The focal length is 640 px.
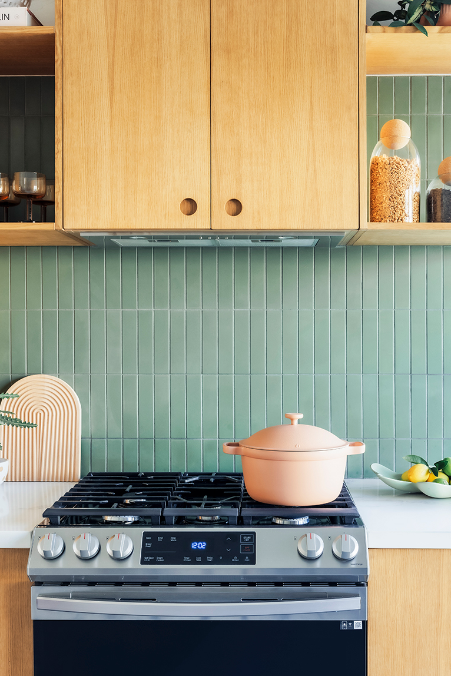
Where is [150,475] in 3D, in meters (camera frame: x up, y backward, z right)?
(-0.43, -2.04, -0.23)

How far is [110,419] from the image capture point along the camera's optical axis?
2.18 m

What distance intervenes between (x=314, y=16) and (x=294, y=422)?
1.09 meters

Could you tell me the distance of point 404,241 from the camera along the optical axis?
2.01m

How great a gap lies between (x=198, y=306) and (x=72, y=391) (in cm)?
51

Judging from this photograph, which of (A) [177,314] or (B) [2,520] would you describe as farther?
(A) [177,314]

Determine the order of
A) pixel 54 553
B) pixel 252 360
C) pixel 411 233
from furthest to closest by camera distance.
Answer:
pixel 252 360 > pixel 411 233 > pixel 54 553

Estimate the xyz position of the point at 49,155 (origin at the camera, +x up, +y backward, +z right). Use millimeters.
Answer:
(609, -2168, -586)

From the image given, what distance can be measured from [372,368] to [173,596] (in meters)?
1.02

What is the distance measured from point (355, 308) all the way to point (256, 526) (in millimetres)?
895

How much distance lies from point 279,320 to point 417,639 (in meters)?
1.03

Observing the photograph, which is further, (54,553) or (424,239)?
(424,239)

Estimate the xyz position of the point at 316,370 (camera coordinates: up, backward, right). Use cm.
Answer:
(-11, -214, 30)

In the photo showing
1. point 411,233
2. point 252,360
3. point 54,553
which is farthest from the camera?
point 252,360

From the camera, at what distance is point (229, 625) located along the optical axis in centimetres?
148

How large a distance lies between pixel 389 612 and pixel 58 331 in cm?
134

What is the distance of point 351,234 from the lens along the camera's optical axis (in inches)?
72.5

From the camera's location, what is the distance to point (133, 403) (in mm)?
2178

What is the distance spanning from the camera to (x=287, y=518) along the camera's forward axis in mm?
1556

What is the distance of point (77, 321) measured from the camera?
219 cm

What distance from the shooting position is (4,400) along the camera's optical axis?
2.19m

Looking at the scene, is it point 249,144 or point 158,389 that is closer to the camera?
point 249,144

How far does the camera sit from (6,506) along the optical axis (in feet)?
6.02
